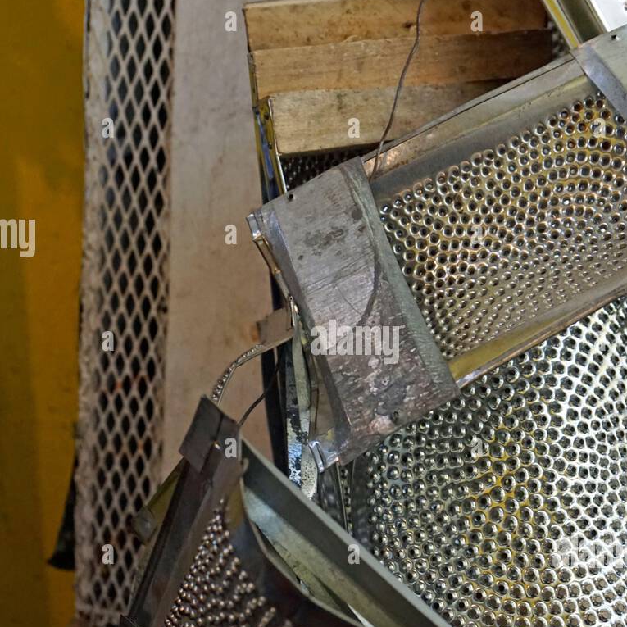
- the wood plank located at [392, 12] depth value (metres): 0.649
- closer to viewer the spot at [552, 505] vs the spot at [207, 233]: spot at [552, 505]
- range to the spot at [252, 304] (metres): 0.854
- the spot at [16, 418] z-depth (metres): 0.964
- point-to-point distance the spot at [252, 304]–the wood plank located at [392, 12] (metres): 0.239
